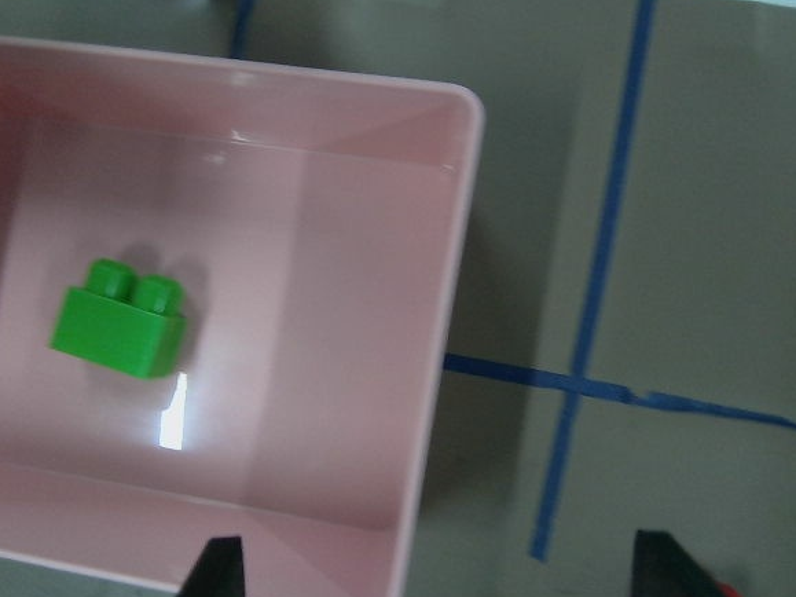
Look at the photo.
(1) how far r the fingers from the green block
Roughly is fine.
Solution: approx 26 centimeters
